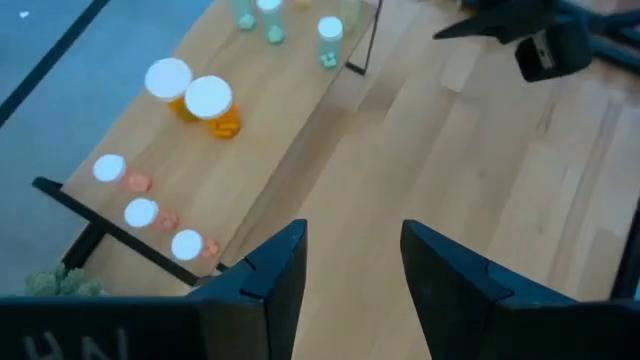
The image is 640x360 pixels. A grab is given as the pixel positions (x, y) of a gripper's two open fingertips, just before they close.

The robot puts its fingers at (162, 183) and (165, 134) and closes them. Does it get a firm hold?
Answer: No

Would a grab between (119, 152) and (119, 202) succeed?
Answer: Yes

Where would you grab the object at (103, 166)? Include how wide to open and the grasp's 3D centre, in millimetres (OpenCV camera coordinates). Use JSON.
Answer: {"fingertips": [[111, 196], [137, 155]], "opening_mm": 49, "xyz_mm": [-204, -8, 332]}

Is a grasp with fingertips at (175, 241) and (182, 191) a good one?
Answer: No

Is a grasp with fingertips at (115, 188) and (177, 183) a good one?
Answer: No

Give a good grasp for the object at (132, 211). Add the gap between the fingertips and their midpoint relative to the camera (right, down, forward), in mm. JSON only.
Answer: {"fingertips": [[145, 241], [165, 194]], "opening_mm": 48, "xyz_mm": [-165, 34, 319]}

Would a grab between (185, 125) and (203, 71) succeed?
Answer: Yes

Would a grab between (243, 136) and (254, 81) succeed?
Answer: No

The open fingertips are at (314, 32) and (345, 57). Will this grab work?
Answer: Yes

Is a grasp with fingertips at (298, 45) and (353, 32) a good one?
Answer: Yes

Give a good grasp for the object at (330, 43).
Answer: [[308, 42], [349, 47]]

